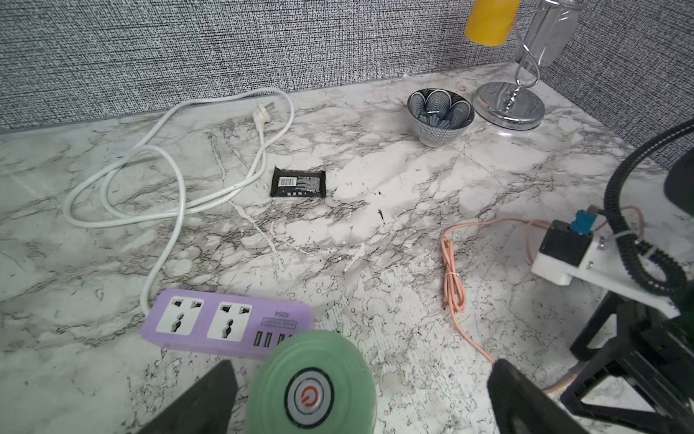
### Find the mint-green cordless meat grinder and give the pixel.
<311, 394>

### Find a purple power strip and give the pixel.
<221, 321>

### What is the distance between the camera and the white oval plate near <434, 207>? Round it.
No white oval plate in view

